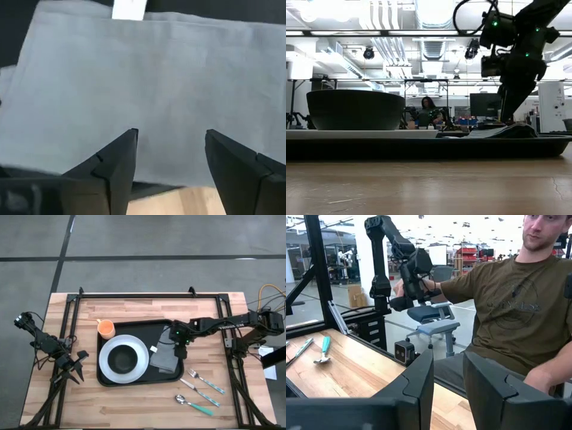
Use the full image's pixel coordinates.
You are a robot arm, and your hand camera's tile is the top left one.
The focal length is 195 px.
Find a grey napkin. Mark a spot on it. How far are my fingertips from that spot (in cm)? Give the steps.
Where the fingertips would meet: at (175, 141), depth ≈ 10.9 cm
Grey napkin: at (170, 113), depth ≈ 15.3 cm
Ahead = object depth − fingertip depth = 15.3 − 10.9 = 4.4 cm
Right of the fingertips ≈ 0.0 cm
Down from the fingertips ≈ -1.4 cm
Total distance = √(ahead² + right² + down²) = √(4.4² + 0.0² + (-1.4)²) = 4.6 cm
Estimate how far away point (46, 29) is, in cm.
16.6
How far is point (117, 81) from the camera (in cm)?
15.8
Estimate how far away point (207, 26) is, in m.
0.153
